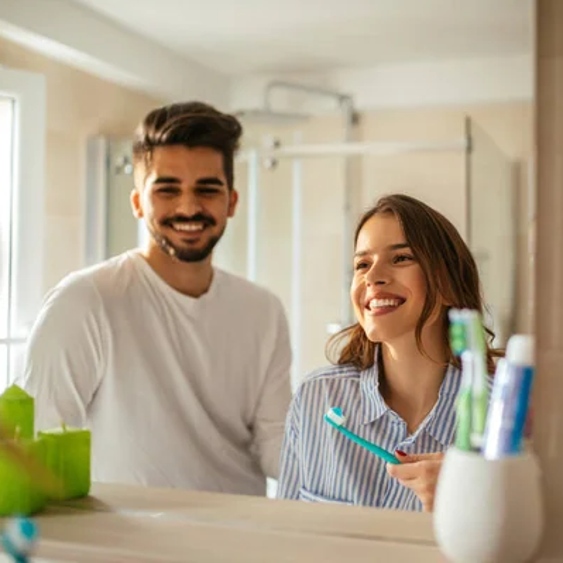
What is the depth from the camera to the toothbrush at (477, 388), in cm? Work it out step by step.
Edge pixels: (476, 311), (482, 447)
Actual span parallel to the image plane ~ 12.4 cm
Span in pixels = sqrt((482 - 476)**2 + (447 - 311)**2) = 136 px
Focal length ~ 730 px
Distance = focal length * actual span / span in pixels = 730 * 12.4 / 136 = 66.6 cm
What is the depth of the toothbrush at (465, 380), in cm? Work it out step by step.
Edge pixels: (459, 309), (465, 450)
Actual span parallel to the image plane ~ 13.1 cm
Span in pixels = sqrt((465 - 459)**2 + (450 - 309)**2) = 141 px
Distance = focal length * actual span / span in pixels = 730 * 13.1 / 141 = 67.8 cm
